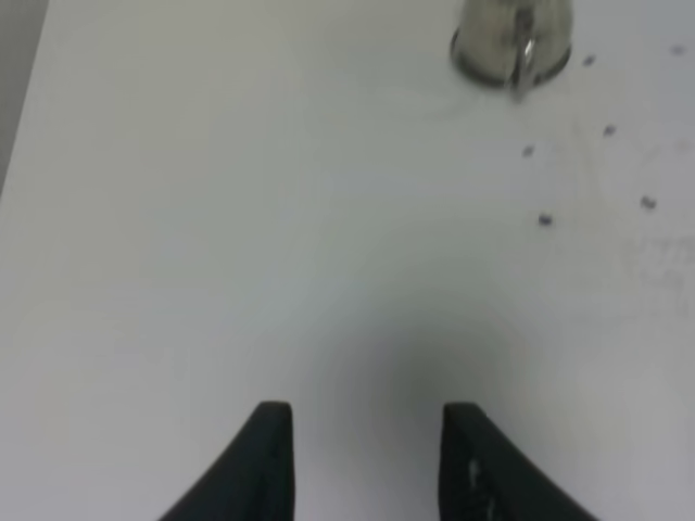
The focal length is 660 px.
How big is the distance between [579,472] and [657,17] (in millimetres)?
385

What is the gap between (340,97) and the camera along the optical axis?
20.90 inches

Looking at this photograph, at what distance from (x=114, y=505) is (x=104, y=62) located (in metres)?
0.364

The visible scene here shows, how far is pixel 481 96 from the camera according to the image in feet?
1.690

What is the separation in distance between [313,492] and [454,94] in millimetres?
316

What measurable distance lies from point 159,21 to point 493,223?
34.4 centimetres

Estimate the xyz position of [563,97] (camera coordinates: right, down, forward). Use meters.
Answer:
(0.160, -0.129, 0.509)

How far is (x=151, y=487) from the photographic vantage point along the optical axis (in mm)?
386

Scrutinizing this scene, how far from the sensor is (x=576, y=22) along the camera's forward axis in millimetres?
553

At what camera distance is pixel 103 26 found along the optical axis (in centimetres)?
58.1

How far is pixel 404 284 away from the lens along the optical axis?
437 millimetres

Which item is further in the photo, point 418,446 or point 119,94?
point 119,94

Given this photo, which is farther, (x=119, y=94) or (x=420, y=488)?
(x=119, y=94)

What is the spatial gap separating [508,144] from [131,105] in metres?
0.300

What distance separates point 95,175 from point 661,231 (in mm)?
408

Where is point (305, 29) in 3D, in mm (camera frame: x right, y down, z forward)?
(-42, -203, 574)

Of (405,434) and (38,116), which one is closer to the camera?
(405,434)

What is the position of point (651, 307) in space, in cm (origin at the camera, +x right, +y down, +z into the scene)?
(18.5, 2.7, 41.5)

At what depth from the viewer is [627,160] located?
474mm

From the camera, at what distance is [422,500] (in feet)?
1.214

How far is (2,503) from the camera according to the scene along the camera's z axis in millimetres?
392
